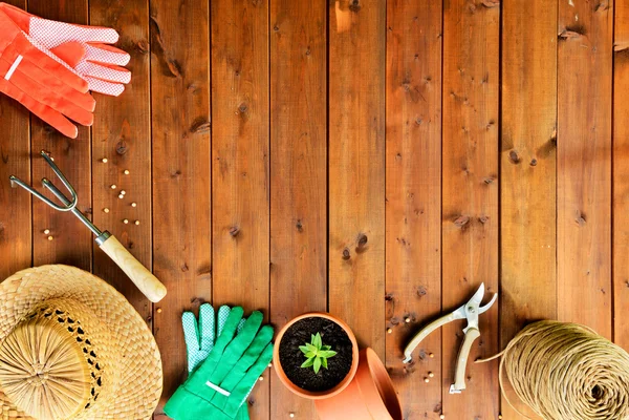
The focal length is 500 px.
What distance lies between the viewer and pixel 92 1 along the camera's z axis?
107 cm

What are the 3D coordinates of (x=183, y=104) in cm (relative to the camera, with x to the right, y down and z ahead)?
(-29, -23, 108)

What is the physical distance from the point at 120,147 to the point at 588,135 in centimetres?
104

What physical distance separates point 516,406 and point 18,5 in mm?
1397

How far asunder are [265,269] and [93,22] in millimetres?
651

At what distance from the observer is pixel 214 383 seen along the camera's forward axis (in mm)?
1054

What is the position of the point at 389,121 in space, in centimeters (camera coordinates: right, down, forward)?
(17, -20, 110)

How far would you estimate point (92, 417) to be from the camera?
984 mm

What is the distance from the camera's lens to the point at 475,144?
1105mm

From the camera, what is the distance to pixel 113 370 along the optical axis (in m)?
0.96

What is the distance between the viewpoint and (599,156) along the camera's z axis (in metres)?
1.12

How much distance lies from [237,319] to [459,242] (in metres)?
0.52

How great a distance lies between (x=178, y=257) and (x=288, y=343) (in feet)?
1.00

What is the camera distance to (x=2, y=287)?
988mm

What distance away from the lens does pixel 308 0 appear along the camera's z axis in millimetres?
1090

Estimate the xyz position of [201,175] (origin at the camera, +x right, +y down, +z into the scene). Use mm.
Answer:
(-247, -75, 1085)

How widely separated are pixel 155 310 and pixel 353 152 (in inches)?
21.9

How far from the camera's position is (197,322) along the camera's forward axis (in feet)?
3.58
